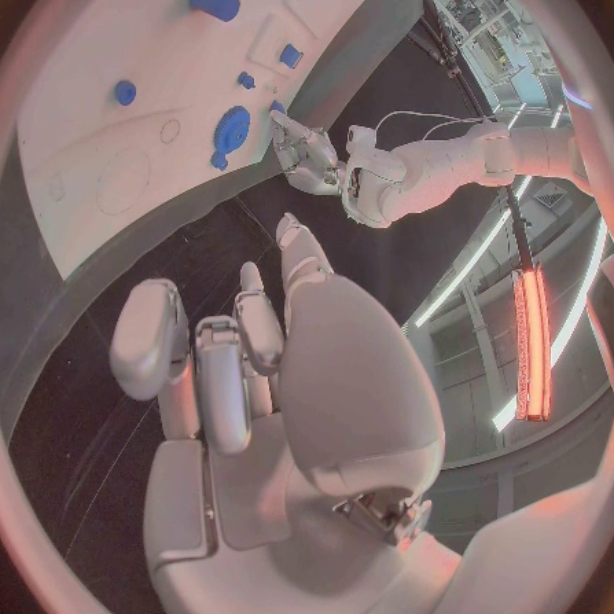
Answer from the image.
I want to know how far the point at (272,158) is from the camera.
Approx. 43.2 cm

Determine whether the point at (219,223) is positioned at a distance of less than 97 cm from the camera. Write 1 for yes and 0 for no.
1

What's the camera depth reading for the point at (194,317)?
Approx. 69.5 cm

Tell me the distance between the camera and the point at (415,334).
Approx. 233.9 cm

